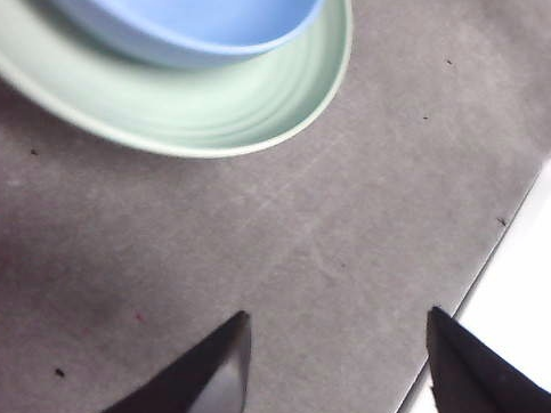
Question: Operator check: the plate at (231, 110) left or right of TCP?
[A] right
[B] left
Answer: [B] left

Question: How much more must the gripper move forward for its fingers to be level with the plate at (231, 110)?
[A] 40.5 centimetres
[B] 21.7 centimetres
Answer: [B] 21.7 centimetres

